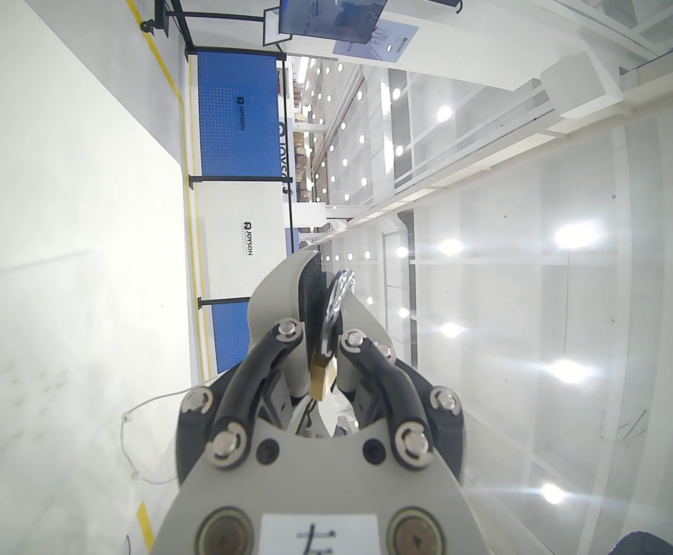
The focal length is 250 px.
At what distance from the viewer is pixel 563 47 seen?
8.569 feet

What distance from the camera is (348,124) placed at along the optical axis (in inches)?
331.85

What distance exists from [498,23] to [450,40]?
0.519m

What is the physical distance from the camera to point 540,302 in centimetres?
461.5

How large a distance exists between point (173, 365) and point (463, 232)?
656.8 centimetres

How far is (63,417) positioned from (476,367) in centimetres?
716.2

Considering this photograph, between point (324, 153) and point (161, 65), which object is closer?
point (161, 65)

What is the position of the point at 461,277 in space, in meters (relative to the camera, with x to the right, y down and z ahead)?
(3.266, -0.018, 6.072)

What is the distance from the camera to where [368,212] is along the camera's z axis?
800.2 centimetres

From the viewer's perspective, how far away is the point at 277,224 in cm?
324.2

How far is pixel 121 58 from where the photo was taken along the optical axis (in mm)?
1445

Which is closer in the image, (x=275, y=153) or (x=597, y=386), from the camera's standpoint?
(x=275, y=153)

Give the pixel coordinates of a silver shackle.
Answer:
(336, 301)

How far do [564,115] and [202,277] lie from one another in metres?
5.152

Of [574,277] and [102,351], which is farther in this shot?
[574,277]

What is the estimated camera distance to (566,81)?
2.836m

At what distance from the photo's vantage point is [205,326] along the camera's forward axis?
3129 millimetres

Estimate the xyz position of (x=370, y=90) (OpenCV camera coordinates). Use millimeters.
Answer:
(1290, -5692, 7377)
